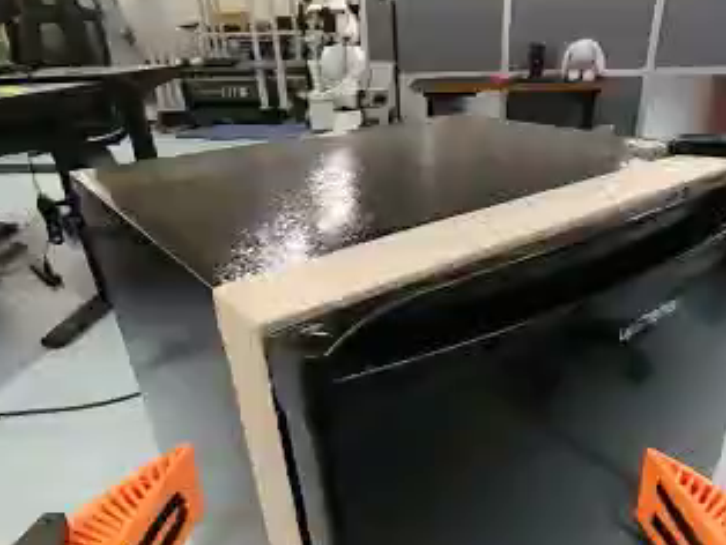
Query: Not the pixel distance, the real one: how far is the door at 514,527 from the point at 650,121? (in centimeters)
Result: 366.5 cm
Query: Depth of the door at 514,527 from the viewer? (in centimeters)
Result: 31.2 cm
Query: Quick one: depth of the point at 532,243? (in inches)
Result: 11.5 in
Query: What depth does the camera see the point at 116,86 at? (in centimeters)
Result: 191.6 cm
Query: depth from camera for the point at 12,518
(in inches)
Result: 47.4 in
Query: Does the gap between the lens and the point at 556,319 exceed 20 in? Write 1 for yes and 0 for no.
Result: 0
